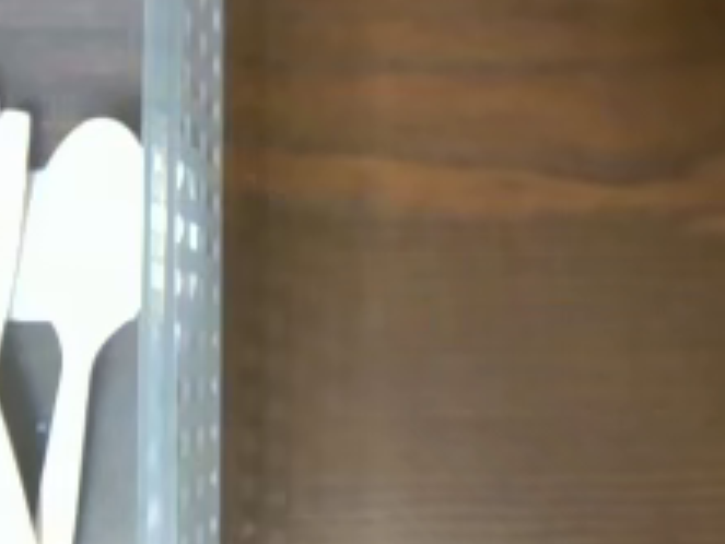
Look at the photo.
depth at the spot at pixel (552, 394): 33.1 cm
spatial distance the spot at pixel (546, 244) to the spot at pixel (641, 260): 3.1 cm
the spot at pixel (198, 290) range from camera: 30.5 cm
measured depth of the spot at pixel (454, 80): 34.2 cm
